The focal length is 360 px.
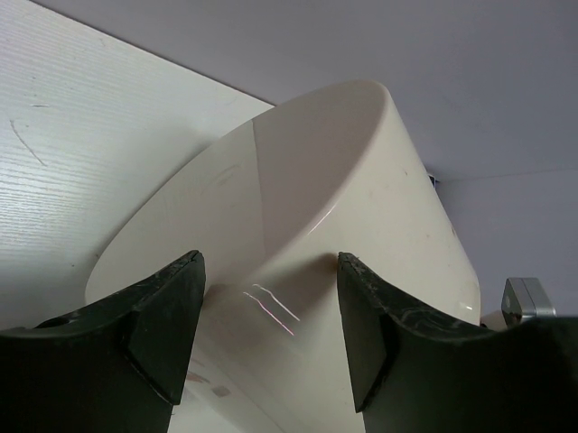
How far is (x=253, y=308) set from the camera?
14.1 centimetres

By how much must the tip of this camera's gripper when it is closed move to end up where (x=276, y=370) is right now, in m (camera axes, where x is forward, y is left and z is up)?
(0.001, -0.003, -0.047)

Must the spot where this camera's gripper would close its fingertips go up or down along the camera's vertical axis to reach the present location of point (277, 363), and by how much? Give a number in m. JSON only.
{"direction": "down", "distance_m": 0.043}

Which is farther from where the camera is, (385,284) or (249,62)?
(249,62)

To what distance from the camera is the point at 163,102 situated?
13.98 inches

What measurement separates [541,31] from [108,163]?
0.387 metres

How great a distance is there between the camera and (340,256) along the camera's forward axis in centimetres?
13.8

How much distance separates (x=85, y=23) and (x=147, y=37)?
2.02 inches

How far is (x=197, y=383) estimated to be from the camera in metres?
0.171

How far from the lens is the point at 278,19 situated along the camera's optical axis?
0.968 feet

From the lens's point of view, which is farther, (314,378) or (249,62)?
(249,62)

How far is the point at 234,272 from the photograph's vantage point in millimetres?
148

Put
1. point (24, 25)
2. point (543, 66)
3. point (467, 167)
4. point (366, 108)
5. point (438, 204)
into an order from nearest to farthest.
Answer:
point (366, 108)
point (438, 204)
point (24, 25)
point (543, 66)
point (467, 167)

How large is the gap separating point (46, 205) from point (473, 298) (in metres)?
0.327

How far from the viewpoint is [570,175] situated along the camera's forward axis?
687 mm

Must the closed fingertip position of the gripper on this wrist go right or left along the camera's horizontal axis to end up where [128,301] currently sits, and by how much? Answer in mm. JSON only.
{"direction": "left", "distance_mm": 34}

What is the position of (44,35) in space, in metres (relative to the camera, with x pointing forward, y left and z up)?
(0.285, 0.193, 0.150)

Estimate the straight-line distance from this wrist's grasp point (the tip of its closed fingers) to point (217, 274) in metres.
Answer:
0.024

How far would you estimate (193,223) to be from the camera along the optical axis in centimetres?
21.8

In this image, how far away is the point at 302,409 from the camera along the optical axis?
6.34 inches

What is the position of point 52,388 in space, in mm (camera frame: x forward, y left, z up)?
(56, 37, -27)

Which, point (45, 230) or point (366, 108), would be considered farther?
point (45, 230)

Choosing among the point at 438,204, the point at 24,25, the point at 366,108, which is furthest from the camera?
the point at 24,25

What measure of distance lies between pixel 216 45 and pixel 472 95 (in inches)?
11.60

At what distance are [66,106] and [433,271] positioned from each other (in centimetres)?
30.8

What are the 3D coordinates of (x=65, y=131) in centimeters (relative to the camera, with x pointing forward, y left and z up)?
(29.3, 18.1, 7.4)

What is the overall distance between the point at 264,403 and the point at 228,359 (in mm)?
32
